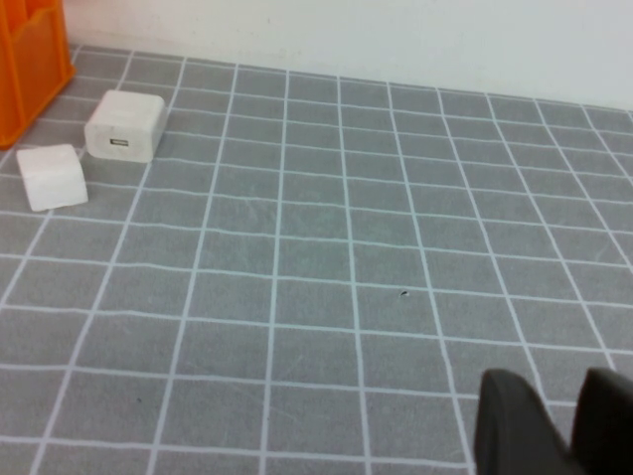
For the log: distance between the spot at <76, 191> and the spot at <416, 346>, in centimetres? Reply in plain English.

Measured point to point, the spot at <76, 191> and the spot at <416, 346> are 24.3 centimetres apart.

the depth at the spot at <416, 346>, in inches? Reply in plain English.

Looking through the camera, the spot at <416, 346> is about 14.1 inches away.

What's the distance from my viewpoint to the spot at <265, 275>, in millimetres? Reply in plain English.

From where the picture was taken, the spot at <265, 275> is about 384 millimetres away.

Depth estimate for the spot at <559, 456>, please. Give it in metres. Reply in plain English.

In this image, the depth of the spot at <559, 456> is roughly 0.084 metres.

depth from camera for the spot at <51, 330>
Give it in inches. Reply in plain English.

The spot at <51, 330> is at a depth of 12.9 inches.

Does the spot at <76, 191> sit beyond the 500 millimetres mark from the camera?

Nope

